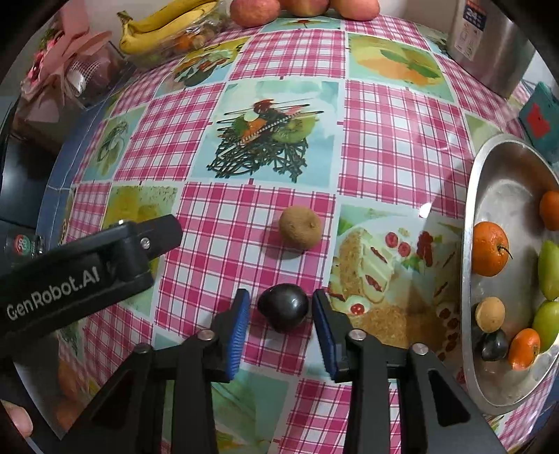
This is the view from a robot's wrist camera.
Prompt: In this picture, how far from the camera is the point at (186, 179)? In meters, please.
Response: About 0.167 m from the camera.

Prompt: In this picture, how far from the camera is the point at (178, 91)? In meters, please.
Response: About 0.198 m from the camera.

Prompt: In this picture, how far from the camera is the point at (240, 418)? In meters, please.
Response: About 0.118 m from the camera.

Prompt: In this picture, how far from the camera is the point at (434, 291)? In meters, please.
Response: About 0.112 m from the camera.

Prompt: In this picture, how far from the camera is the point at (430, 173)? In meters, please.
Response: About 0.125 m from the camera.

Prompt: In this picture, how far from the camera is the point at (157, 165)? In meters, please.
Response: About 0.179 m from the camera.

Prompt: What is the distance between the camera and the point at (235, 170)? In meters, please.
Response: Depth: 0.157 m.

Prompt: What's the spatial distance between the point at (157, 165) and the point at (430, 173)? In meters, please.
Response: Somewhere around 0.241 m.

